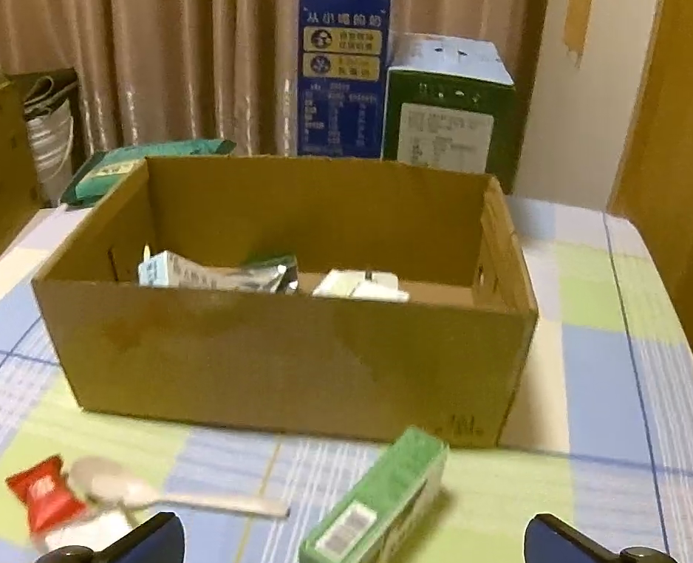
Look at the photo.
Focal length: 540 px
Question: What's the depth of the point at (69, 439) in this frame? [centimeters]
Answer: approximately 37.7 cm

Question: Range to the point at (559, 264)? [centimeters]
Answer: approximately 60.9 cm

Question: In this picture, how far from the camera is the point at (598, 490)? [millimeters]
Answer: approximately 353 mm

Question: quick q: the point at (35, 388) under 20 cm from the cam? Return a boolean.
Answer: false

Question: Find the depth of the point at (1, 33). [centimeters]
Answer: approximately 152.5 cm

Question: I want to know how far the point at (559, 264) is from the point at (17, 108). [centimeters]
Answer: approximately 135.3 cm

